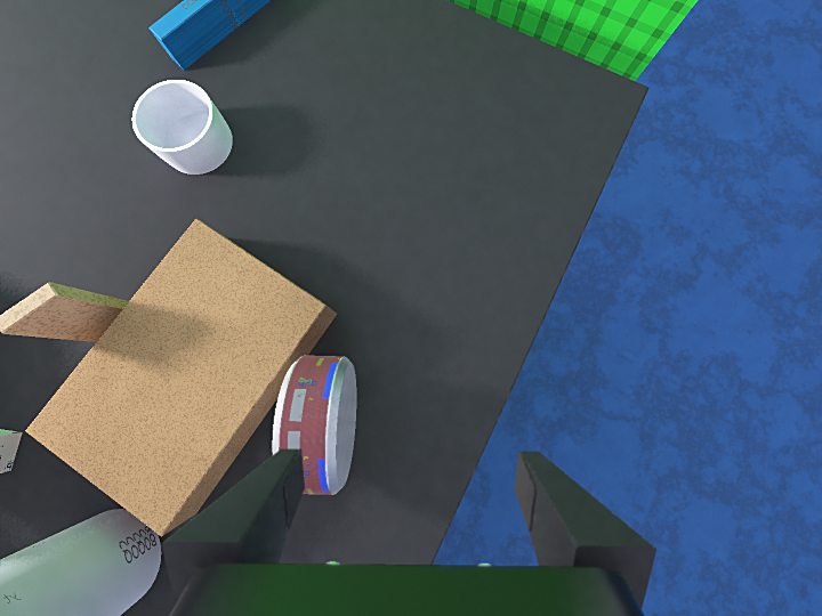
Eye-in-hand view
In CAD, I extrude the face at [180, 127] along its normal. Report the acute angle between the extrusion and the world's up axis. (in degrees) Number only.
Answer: 1
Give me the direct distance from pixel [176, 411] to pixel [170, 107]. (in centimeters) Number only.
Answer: 24.8
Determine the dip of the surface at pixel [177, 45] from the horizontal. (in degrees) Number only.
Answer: 90
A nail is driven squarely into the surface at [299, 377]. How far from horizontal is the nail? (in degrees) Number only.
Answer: 46
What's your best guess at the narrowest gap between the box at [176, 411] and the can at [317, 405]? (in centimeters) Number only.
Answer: 0.8
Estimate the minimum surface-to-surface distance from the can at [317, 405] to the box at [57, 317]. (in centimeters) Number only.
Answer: 13.9
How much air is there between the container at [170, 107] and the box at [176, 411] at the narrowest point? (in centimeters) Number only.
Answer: 5.9
